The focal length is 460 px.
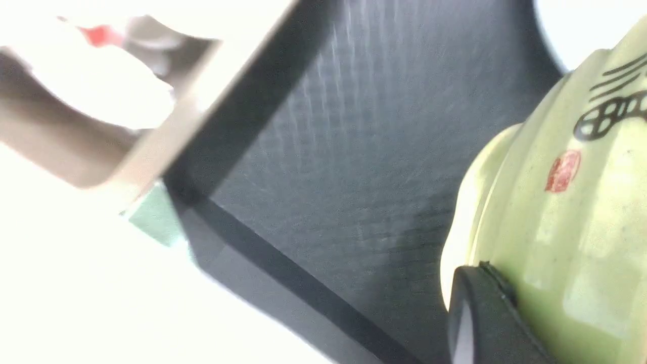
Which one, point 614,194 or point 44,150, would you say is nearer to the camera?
point 614,194

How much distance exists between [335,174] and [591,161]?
0.222 meters

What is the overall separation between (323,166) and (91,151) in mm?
138

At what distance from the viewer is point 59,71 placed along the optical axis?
230 millimetres

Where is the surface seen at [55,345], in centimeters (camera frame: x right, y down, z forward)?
(-17.3, 10.1, 29.4)

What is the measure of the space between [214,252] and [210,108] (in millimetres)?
104

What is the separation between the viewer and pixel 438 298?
31.8 cm

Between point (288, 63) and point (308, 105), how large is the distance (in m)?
0.030

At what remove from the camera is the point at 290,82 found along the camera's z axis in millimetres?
300

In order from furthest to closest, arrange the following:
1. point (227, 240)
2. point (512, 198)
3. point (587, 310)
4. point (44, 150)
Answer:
point (227, 240), point (44, 150), point (512, 198), point (587, 310)

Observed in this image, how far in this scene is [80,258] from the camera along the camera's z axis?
29.2cm

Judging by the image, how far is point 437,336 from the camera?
0.318 metres

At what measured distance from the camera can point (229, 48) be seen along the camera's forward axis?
0.672 feet

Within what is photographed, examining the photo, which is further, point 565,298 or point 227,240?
point 227,240

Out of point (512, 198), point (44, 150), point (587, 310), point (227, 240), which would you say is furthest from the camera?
point (227, 240)

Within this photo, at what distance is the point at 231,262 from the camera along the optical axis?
0.916 feet

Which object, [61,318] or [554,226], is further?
[61,318]

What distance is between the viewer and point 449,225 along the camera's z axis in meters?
0.317

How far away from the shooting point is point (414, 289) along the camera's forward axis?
31.6cm

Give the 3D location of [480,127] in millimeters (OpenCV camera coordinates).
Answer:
(107, -42, 315)

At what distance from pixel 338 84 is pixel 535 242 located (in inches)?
8.80

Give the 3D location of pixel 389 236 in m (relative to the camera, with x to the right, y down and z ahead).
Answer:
(0.044, 0.033, 0.312)

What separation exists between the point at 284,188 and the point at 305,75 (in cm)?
7.6
